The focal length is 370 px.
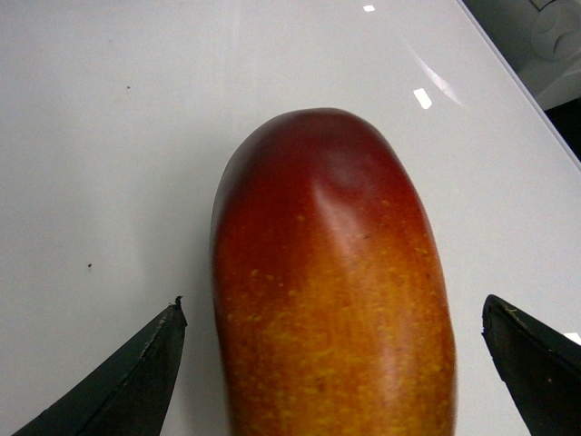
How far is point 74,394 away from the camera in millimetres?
67

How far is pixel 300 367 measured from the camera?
6.8 cm

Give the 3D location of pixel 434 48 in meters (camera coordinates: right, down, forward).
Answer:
(0.076, -0.100, 0.204)

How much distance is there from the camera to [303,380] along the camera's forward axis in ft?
0.222

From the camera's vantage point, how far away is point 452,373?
78 millimetres

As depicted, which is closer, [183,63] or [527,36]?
[183,63]

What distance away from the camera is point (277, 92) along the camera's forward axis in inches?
6.67

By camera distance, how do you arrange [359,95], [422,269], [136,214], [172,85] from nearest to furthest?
1. [422,269]
2. [136,214]
3. [172,85]
4. [359,95]

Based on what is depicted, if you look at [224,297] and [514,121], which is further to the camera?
[514,121]

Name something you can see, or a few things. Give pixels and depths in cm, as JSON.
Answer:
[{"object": "mango", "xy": [336, 291], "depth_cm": 7.0}]

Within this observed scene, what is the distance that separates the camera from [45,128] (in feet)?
0.458

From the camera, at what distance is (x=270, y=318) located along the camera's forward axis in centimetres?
7.1

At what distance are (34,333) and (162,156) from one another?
7.5 centimetres

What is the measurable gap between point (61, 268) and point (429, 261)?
11.8cm

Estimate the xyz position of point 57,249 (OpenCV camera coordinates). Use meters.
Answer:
(-0.084, 0.008, 0.125)

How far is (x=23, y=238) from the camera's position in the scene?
0.410ft

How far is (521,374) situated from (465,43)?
19.2cm
